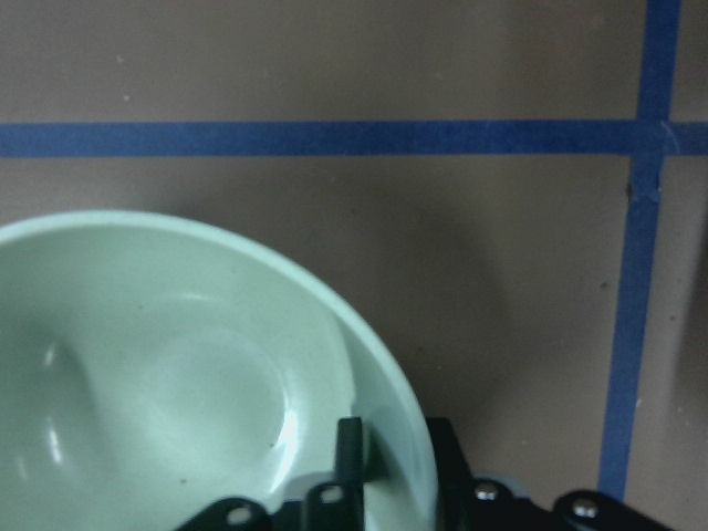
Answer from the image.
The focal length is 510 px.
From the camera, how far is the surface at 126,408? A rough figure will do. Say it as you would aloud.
Six inches.
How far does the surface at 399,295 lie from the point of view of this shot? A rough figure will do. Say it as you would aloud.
Seven inches.
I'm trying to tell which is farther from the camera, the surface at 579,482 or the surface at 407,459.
The surface at 579,482.
